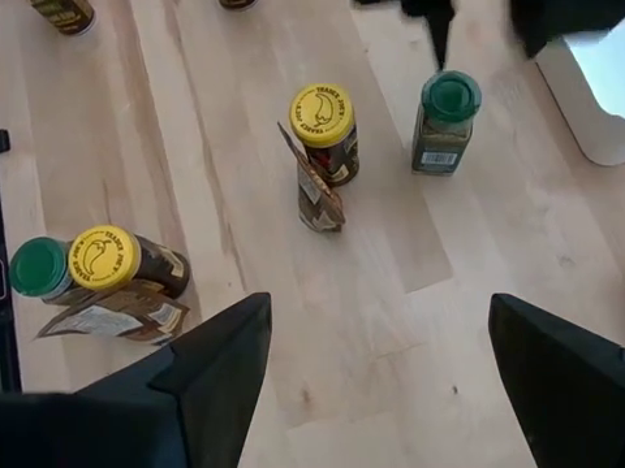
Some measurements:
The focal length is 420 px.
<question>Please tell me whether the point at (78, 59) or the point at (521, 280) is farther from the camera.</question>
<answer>The point at (78, 59).</answer>
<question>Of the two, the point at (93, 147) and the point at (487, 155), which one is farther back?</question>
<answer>The point at (93, 147).</answer>
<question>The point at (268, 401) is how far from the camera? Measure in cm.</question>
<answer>37.5 cm.</answer>
